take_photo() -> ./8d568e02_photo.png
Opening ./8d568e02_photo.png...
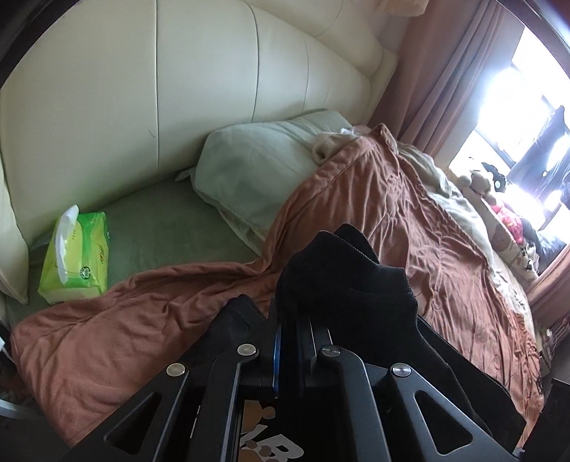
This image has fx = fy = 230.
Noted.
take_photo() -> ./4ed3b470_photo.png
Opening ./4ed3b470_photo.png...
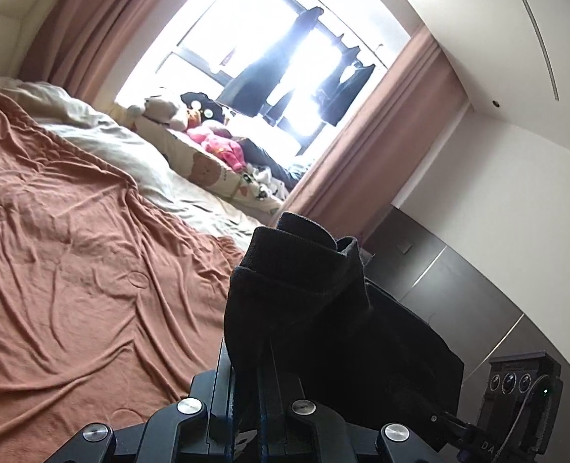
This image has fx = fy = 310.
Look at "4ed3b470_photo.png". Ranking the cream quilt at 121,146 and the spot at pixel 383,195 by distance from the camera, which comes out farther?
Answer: the spot at pixel 383,195
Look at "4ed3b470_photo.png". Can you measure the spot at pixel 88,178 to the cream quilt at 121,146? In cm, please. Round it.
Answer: 27cm
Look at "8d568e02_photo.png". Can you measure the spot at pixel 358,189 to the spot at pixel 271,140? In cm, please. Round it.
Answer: 17cm
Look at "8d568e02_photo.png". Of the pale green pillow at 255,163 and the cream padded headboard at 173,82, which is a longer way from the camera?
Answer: the pale green pillow
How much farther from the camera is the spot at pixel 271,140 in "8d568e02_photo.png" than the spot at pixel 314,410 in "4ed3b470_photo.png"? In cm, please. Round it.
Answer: 31cm
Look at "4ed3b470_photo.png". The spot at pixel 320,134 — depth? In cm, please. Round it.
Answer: 269cm
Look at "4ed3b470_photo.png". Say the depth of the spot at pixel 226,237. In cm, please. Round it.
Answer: 118cm
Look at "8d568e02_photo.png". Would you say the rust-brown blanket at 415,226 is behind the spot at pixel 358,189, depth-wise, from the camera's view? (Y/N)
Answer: Y
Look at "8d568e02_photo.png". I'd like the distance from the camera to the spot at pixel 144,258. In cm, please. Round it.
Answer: 30cm
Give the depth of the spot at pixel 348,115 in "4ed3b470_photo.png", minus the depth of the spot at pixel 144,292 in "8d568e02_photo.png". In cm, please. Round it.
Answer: 175cm
